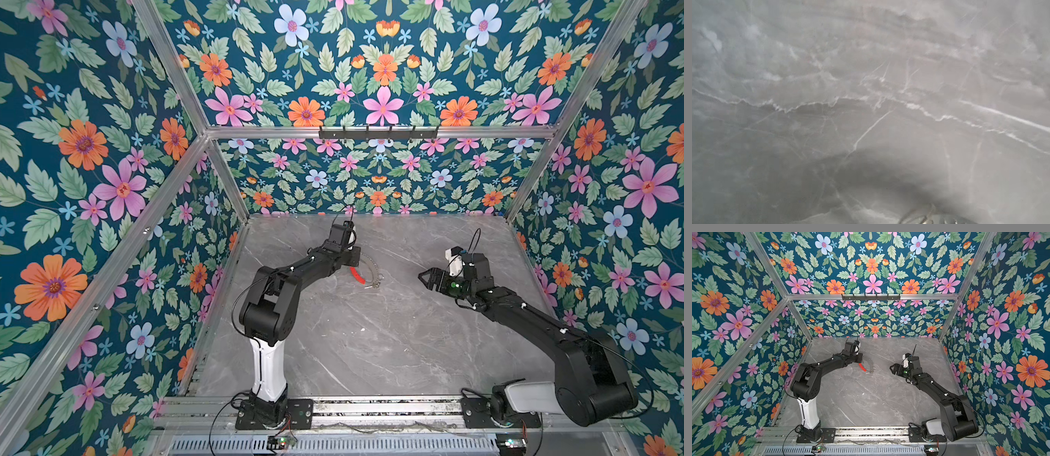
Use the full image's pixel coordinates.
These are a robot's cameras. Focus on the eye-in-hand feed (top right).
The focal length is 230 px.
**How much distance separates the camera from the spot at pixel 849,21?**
Looks like 21.8 centimetres.

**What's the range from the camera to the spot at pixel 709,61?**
Looks like 18.9 centimetres.

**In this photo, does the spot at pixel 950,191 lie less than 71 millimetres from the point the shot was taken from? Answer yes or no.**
No

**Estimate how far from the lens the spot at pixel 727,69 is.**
It's roughly 18.8 centimetres from the lens.

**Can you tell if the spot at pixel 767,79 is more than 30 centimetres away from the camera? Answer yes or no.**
No

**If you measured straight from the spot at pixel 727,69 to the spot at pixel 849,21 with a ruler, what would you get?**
10.8 centimetres

